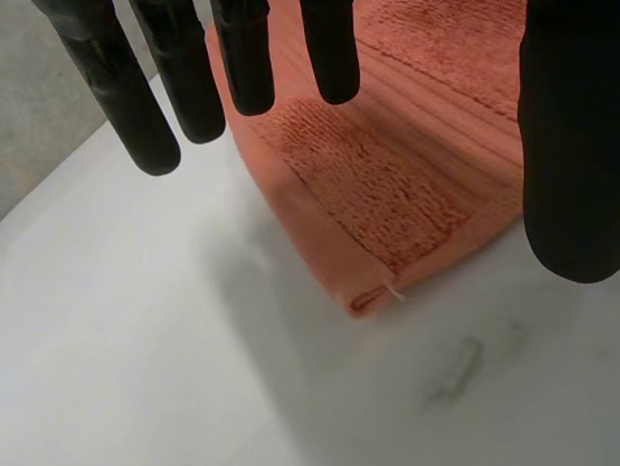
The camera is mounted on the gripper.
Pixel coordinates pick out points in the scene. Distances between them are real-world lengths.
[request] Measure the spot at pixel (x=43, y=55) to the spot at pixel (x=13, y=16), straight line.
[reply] 4.3 centimetres
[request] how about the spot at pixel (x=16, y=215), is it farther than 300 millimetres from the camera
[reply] Yep
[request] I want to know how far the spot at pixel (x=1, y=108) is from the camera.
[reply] 55.5 centimetres
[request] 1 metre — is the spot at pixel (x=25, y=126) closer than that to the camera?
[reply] Yep
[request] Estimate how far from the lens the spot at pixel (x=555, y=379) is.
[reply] 9.8 centimetres
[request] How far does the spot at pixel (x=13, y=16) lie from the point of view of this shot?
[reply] 52.9 centimetres
